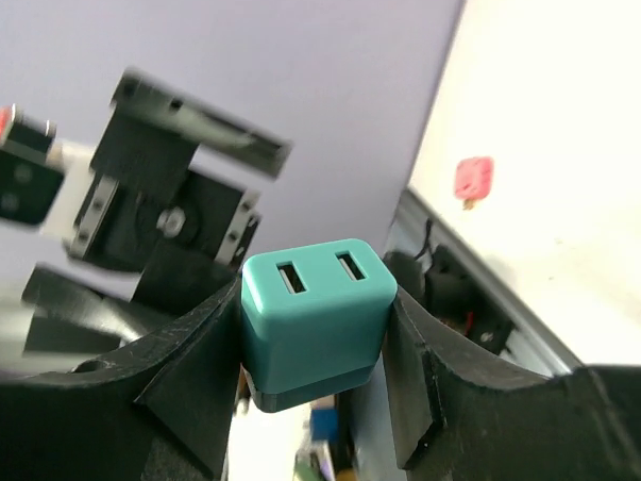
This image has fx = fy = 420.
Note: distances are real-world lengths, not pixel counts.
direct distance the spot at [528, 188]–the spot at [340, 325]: 0.453 meters
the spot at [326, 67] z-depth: 0.693 meters
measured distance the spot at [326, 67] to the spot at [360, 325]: 0.658 meters
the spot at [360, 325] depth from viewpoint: 0.114 meters
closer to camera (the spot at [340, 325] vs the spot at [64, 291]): The spot at [340, 325]
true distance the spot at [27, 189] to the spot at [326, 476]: 1.329 meters
